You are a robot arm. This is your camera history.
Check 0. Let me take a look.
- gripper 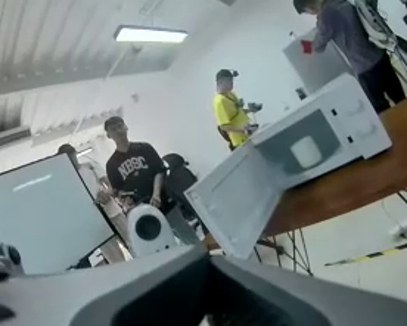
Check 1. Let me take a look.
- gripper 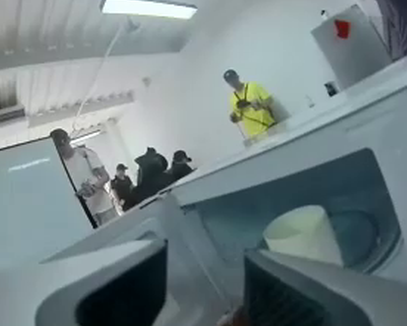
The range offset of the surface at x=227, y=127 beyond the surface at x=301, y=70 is ninety-nine centimetres.
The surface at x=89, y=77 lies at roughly three hundred twenty-four centimetres from the camera.
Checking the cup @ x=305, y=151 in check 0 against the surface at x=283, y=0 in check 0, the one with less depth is the cup @ x=305, y=151 in check 0.
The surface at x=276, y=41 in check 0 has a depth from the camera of two hundred eighty-two centimetres.
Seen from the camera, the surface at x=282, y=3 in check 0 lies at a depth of two hundred fifty-seven centimetres.
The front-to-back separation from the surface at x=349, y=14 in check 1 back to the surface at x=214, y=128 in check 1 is two hundred seven centimetres.
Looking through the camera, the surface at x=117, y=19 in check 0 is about two hundred twenty-four centimetres away.
